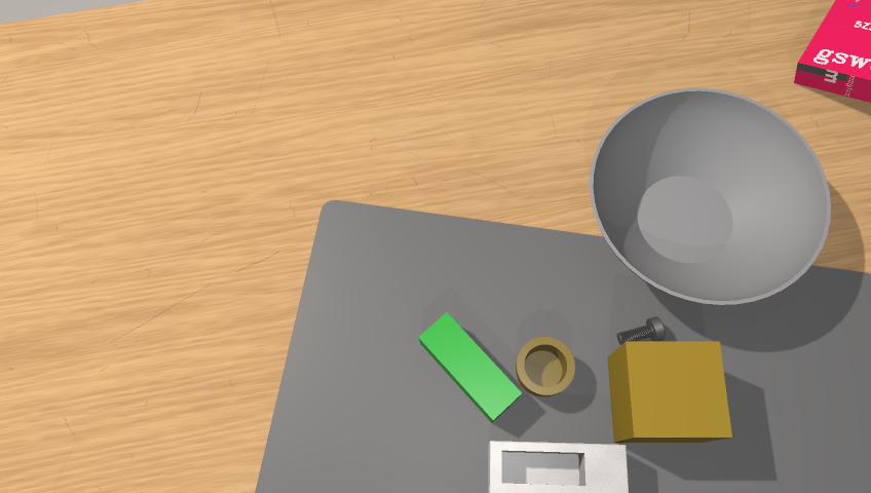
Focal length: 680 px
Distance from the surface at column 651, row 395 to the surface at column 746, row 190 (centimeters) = 16.5 cm
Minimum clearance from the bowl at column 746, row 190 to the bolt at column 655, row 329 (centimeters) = 2.2 cm
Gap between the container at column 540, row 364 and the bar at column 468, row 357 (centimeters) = 0.4 cm
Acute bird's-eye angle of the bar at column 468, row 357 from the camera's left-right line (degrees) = 48 degrees
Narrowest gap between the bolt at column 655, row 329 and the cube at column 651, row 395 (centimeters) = 0.6 cm
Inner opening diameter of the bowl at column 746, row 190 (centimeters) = 13.7 cm
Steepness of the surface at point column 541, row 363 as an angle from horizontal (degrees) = 0 degrees
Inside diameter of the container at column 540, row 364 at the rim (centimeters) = 2.5 cm
